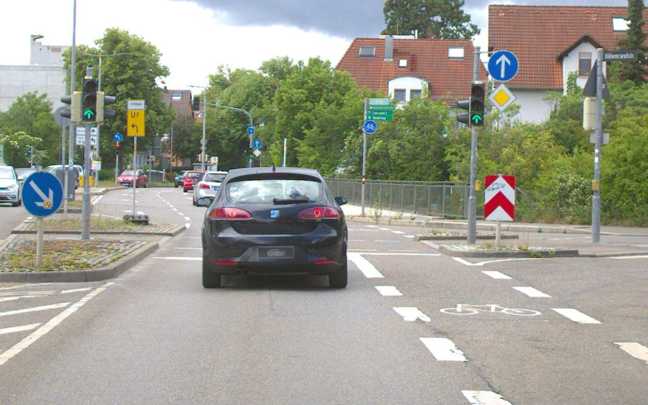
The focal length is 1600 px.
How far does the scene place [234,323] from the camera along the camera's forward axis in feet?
49.0

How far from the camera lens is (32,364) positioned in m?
11.7

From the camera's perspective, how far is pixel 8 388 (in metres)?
10.4

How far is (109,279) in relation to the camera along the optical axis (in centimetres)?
2010

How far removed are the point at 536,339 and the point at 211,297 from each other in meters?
5.21

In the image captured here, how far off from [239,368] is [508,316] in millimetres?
4844

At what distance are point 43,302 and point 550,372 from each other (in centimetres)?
723

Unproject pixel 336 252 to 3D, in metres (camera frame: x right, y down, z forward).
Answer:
(0.14, 0.55, 17.92)

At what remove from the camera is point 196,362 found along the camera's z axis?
1196 cm

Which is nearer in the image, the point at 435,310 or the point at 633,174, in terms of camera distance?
the point at 435,310

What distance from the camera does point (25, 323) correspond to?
14.8 m

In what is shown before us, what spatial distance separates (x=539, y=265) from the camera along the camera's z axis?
968 inches

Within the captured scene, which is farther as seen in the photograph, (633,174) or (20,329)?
(633,174)

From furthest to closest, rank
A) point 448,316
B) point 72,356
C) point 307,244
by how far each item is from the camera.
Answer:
point 307,244
point 448,316
point 72,356

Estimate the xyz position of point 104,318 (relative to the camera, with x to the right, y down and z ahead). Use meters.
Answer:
(-2.10, 1.10, 15.27)

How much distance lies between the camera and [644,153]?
40.9 meters

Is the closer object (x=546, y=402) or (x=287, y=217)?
(x=546, y=402)

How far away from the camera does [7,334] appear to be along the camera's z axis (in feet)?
45.5

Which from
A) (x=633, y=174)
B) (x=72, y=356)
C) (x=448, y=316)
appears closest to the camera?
(x=72, y=356)

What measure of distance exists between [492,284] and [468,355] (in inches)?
300

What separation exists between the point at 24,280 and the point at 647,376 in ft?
33.6

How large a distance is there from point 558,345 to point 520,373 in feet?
6.48

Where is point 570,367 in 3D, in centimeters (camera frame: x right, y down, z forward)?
(183, 121, 1187)
